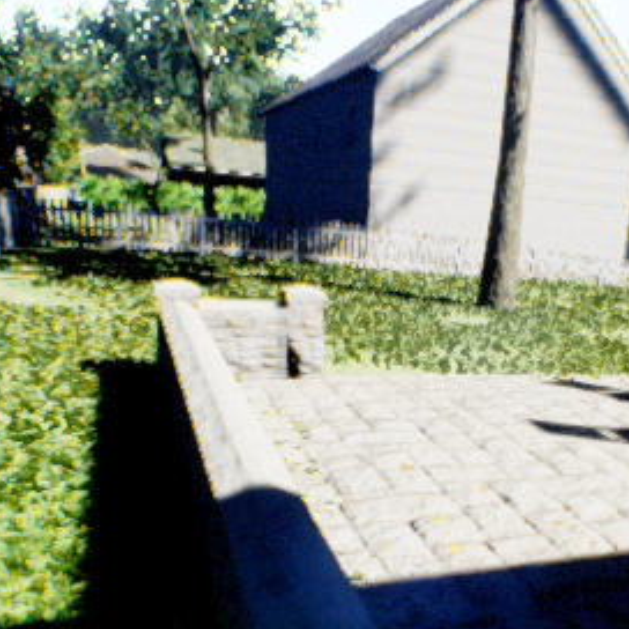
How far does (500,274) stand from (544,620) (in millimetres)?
12810

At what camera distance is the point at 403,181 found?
83.0 feet

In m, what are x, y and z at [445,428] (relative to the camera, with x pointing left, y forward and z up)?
(-1.27, 6.93, -1.10)

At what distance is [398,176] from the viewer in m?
25.2

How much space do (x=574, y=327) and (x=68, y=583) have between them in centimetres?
1195

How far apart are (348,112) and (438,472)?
23.5 m

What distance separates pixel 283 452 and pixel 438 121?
2095cm

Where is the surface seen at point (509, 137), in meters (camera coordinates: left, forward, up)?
(-4.10, 15.54, 3.56)

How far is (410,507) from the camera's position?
502cm

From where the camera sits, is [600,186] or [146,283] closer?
[146,283]

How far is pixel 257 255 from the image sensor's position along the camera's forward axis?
25998mm

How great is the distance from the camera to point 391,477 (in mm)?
5601

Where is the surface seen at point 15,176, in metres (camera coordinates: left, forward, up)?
(8.83, 25.93, 3.91)

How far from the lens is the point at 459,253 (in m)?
24.4

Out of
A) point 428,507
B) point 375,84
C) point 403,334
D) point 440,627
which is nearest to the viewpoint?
point 440,627

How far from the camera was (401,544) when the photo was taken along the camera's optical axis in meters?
4.43

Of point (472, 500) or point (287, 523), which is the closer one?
point (287, 523)

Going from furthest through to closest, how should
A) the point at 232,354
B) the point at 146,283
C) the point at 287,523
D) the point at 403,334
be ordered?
the point at 146,283 > the point at 403,334 > the point at 232,354 > the point at 287,523

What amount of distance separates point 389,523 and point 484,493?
0.96 meters

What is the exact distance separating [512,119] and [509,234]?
2268mm

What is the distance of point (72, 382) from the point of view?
7983 mm

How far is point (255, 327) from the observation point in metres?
8.54
